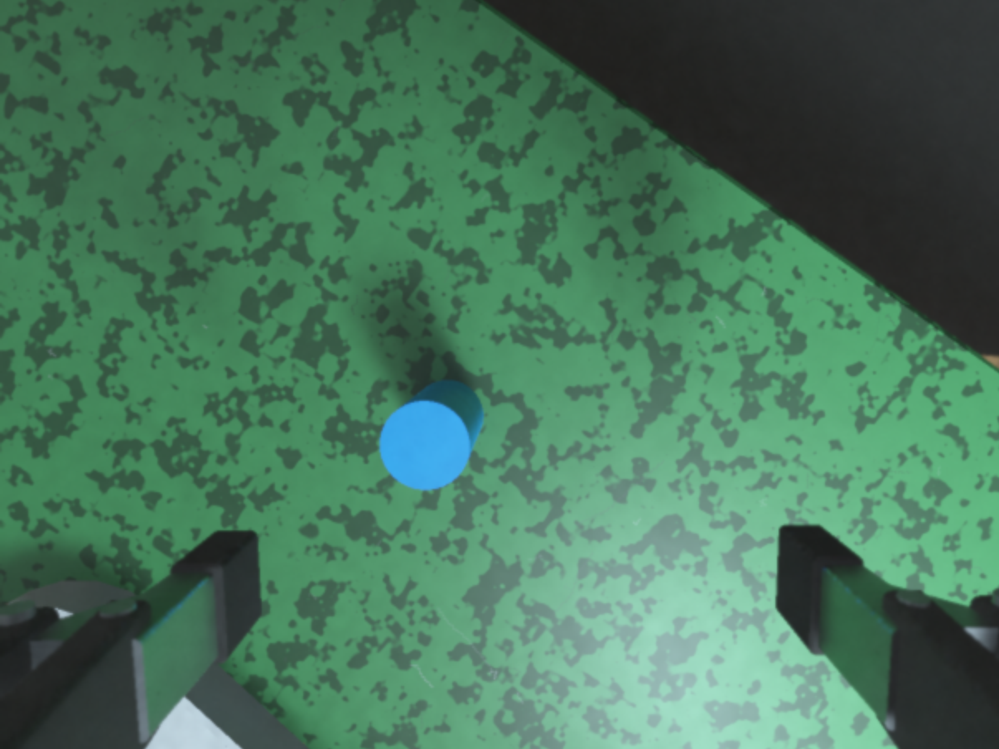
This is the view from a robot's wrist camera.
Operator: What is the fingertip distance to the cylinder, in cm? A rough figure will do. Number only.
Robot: 4
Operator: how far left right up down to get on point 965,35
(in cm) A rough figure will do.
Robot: 24 right, 19 up
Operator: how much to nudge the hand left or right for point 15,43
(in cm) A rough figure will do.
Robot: 16 left
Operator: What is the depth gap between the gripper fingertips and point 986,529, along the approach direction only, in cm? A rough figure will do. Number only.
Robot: 7
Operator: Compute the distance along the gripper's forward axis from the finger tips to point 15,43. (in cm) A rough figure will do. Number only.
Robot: 8
